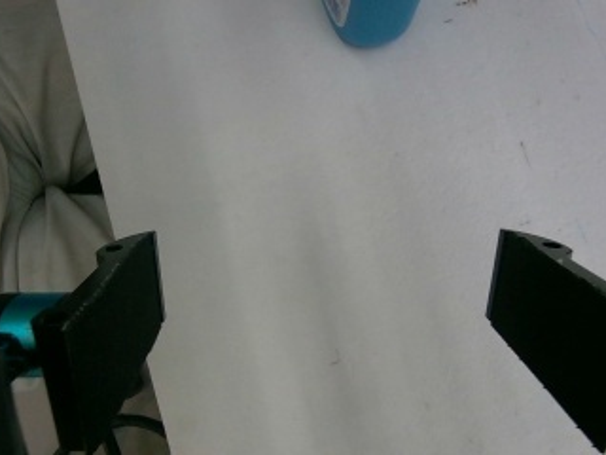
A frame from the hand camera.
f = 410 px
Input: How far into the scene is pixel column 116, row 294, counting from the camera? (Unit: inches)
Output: 3.0 inches
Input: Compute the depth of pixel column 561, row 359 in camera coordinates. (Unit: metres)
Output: 0.081 metres
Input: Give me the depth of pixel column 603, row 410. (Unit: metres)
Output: 0.072 metres
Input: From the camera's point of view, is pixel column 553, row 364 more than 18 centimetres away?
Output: No
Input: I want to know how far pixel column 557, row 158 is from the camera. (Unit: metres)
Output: 0.239 metres
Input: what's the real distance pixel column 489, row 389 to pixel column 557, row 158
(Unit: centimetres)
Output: 13.4 centimetres
